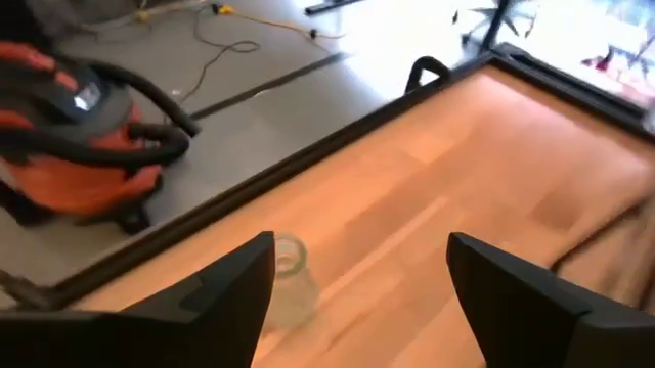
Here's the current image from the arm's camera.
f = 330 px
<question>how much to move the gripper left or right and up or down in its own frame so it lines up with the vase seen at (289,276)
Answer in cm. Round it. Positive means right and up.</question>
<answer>-4, -10</answer>
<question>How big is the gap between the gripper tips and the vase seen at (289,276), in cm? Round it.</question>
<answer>17</answer>
